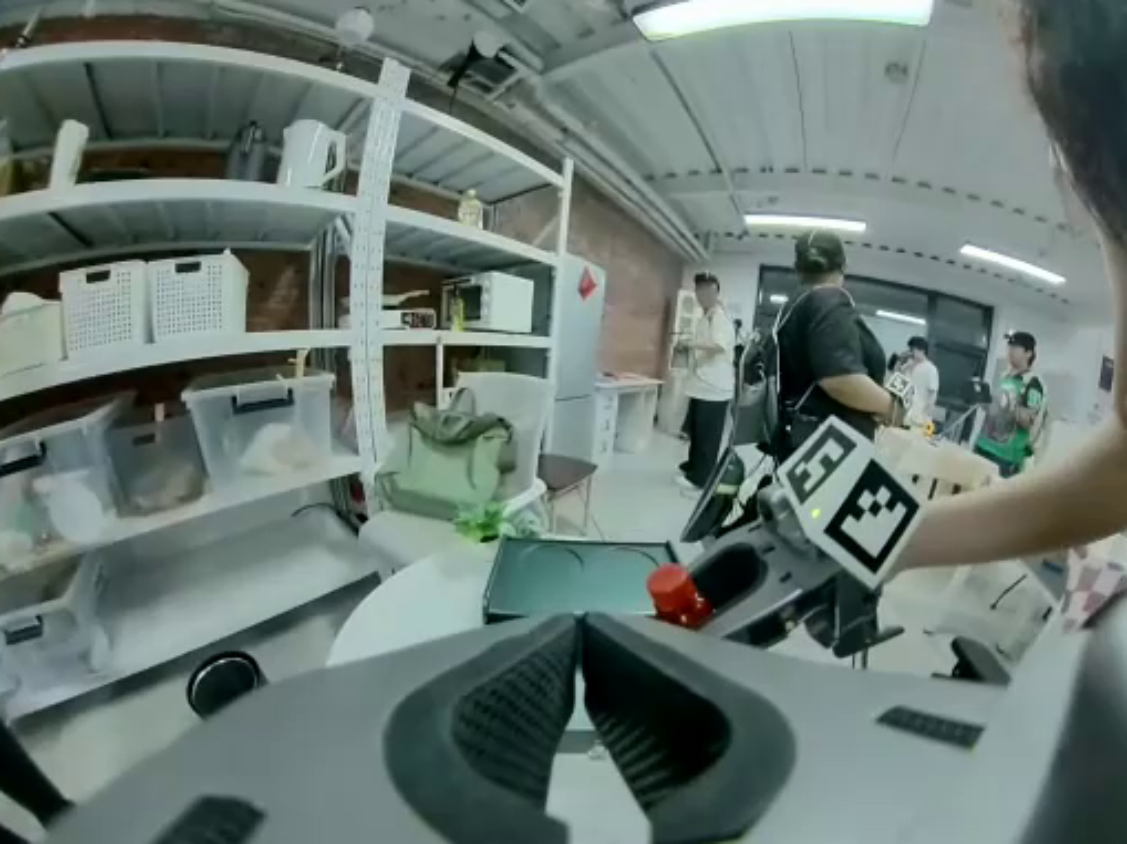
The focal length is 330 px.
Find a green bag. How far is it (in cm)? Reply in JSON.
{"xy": [457, 450], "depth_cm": 112.0}
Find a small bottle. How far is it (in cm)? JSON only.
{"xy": [678, 603], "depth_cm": 21.0}
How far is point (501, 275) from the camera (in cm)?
136.5
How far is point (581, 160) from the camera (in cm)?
206.2
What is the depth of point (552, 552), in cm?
44.3
